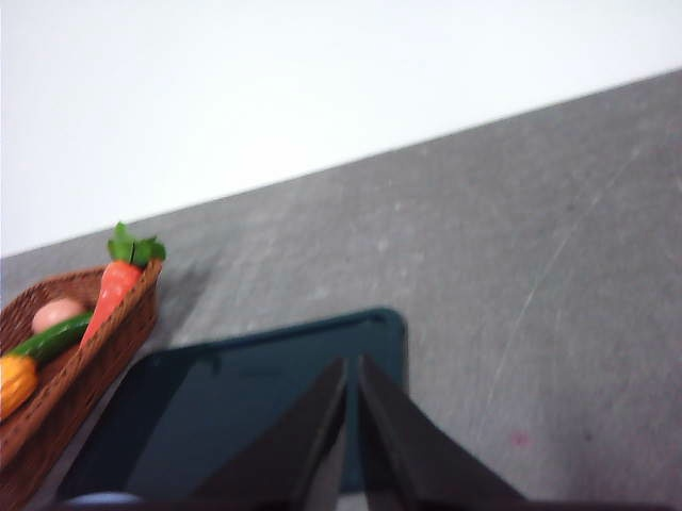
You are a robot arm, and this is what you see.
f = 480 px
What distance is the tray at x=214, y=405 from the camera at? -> 38.6 centimeters
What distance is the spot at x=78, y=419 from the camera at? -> 41.8 centimeters
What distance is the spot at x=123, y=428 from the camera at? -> 40.0 centimeters
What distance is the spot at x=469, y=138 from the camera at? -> 68.7 centimeters
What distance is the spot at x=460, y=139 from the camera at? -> 69.3 centimeters
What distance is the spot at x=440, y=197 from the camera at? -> 57.0 centimeters
